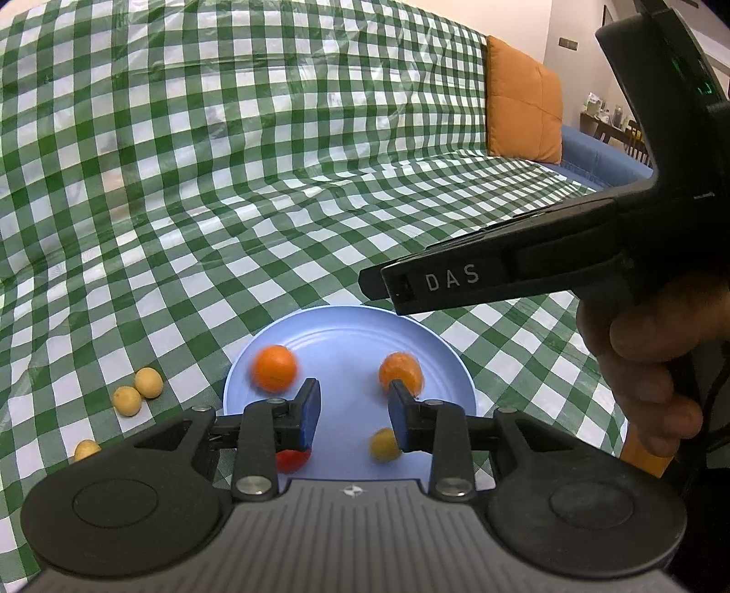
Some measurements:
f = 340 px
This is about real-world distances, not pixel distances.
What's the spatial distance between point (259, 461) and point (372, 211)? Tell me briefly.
Just about 503 millimeters.
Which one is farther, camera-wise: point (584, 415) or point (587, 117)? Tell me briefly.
Point (587, 117) is the more distant one.
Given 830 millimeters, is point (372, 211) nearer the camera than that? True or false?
True
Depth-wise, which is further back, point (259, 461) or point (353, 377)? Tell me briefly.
Point (353, 377) sits farther back.
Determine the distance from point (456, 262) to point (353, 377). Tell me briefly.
Roughly 202 millimeters in a straight line.
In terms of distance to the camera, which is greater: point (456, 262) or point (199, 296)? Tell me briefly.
Point (199, 296) is deeper.
